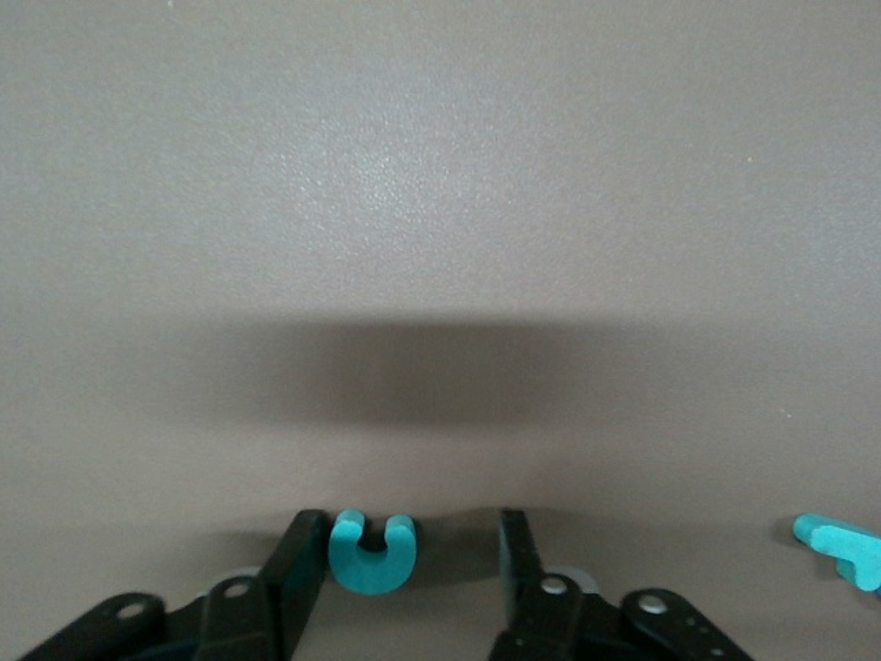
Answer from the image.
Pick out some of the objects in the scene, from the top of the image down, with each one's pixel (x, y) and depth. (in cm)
1. teal plastic piece: [856, 550]; 15.4 cm
2. teal plastic piece: [364, 572]; 15.1 cm

